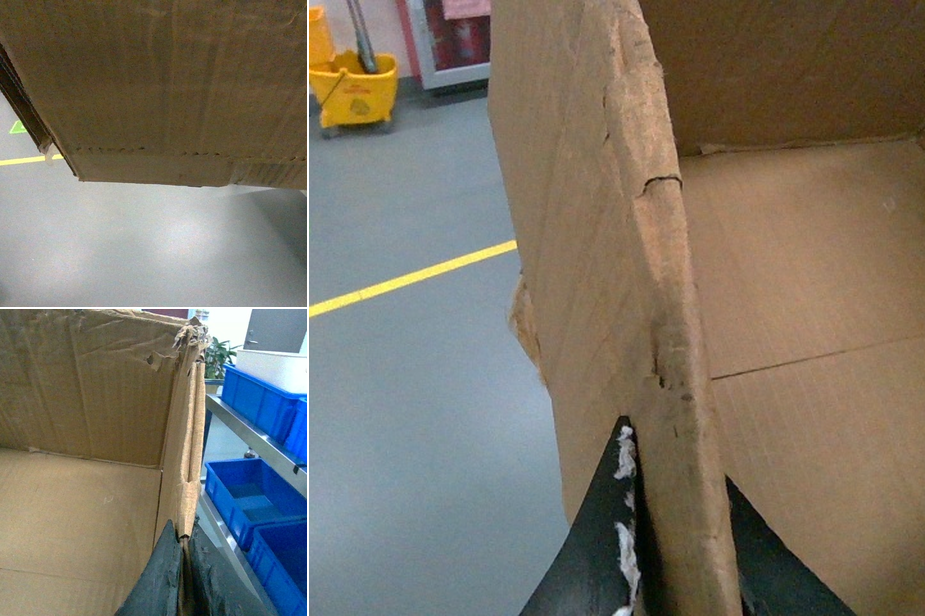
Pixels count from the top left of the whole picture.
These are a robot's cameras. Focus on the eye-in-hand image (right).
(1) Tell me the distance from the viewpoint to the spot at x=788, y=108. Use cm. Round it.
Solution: 32cm
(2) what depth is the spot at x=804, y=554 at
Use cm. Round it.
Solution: 24cm
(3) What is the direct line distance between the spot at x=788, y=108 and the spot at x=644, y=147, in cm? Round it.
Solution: 28cm
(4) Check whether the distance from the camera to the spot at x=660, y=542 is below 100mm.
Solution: Yes
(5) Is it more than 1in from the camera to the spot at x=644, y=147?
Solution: Yes
